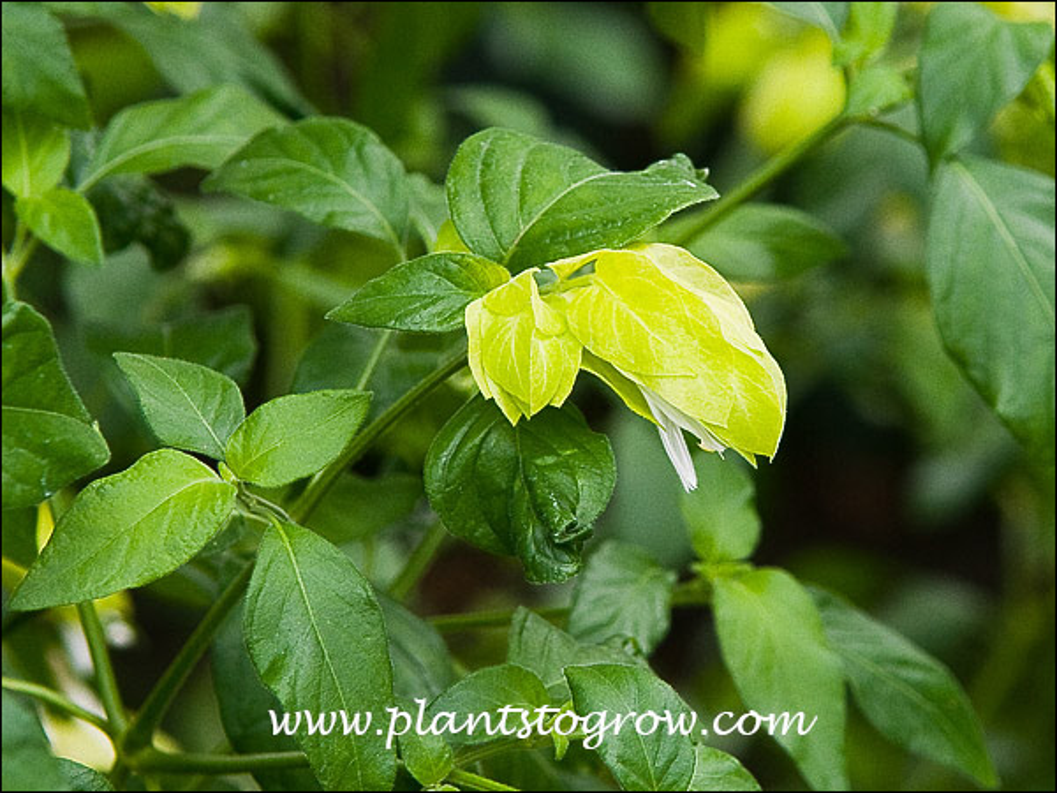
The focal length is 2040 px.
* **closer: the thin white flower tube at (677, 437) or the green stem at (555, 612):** thin white flower tube
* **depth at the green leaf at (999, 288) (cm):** 37
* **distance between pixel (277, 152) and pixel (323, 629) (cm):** 9
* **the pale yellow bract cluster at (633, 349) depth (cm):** 28
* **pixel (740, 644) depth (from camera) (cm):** 35
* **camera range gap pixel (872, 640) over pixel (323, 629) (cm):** 10
